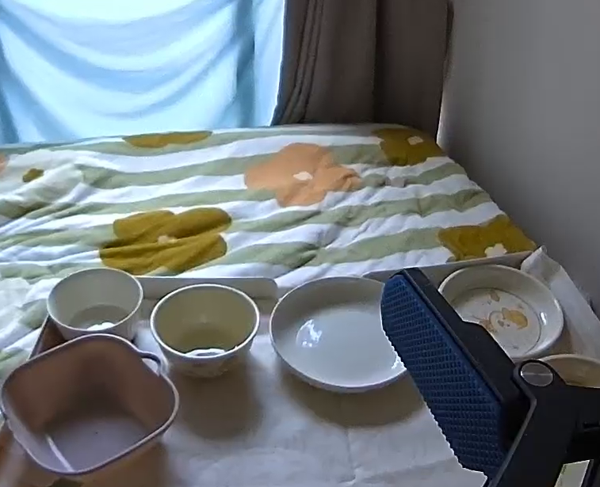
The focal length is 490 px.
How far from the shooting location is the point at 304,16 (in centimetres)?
141.8

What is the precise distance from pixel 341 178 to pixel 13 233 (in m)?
0.822

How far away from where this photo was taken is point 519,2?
1093 millimetres

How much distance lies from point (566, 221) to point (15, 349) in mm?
1194

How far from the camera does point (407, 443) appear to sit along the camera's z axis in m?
0.453

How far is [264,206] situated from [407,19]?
827mm

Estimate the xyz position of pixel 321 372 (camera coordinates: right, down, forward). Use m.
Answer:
(0.028, 0.142, 0.526)

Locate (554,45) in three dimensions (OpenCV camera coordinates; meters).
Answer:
(0.646, -0.422, 1.007)

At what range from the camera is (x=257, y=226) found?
1081 millimetres

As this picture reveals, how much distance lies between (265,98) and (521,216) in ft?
3.181

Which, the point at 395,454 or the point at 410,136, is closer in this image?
the point at 395,454

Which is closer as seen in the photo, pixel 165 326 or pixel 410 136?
pixel 165 326

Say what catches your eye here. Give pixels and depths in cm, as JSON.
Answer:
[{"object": "plain white plate", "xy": [336, 344], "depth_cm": 56.6}, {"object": "cream bowl", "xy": [203, 327], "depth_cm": 55.0}, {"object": "white duck plate", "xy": [503, 306], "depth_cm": 62.1}, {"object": "pink square bowl", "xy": [87, 411], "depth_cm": 44.8}, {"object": "white cup-bowl", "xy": [93, 303], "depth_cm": 56.4}]

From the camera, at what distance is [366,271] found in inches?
39.00

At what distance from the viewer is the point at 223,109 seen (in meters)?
1.698

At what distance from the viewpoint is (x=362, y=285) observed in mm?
624

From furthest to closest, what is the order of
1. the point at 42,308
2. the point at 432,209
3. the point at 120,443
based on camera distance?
1. the point at 432,209
2. the point at 42,308
3. the point at 120,443

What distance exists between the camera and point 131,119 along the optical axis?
1627 mm
